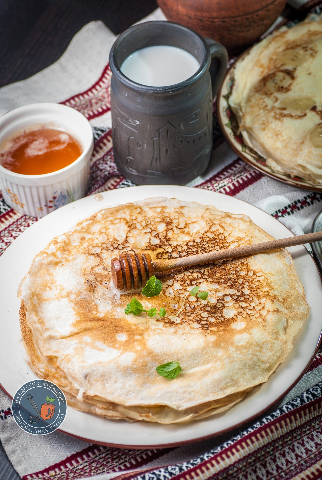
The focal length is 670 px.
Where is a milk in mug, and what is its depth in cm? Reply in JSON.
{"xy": [160, 65], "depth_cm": 57.8}
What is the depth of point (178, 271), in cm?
52.3
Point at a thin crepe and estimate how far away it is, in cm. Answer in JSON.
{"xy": [141, 344], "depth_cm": 47.9}
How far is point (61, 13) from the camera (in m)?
0.749
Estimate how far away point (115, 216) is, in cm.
54.7
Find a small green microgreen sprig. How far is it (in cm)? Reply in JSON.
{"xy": [192, 294], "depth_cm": 50.2}
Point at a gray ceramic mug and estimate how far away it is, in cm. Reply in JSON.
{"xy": [167, 110], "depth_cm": 54.4}
